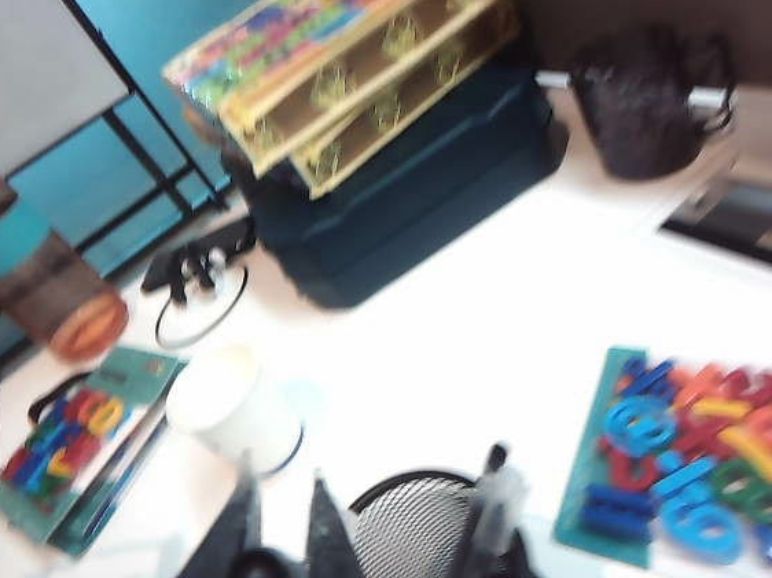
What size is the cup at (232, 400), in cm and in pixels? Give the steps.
Physical size ≈ 9.8 cm
Edges: (183, 371), (301, 442)
Apparent size = √((301 − 183)² + (442 − 371)²) = 138 px
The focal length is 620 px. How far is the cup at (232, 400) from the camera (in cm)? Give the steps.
Depth = focal length × physical size ÷ apparent size = 620 × 9.8 ÷ 138 = 44.0 cm
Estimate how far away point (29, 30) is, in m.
2.166
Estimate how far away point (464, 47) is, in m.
0.568
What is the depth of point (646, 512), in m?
0.297
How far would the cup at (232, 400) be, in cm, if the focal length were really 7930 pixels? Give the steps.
Depth = focal length × physical size ÷ apparent size = 7930 × 9.8 ÷ 138 = 563.1 cm
